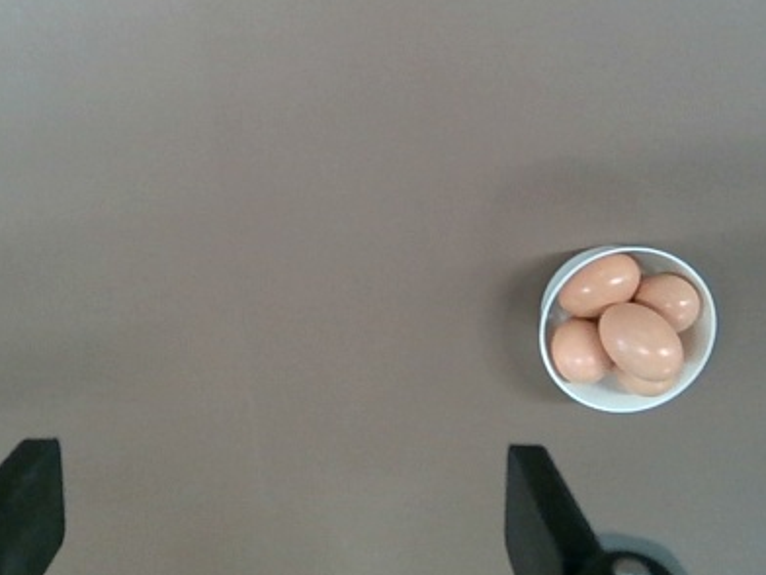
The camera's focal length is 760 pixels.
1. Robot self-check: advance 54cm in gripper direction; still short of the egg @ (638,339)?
No.
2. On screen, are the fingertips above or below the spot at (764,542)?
Above.
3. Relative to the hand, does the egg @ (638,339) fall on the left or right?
right
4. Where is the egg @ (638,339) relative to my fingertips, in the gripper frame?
Right: 20.4cm, down: 7.6cm and forward: 31.0cm.
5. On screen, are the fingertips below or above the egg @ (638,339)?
Below.
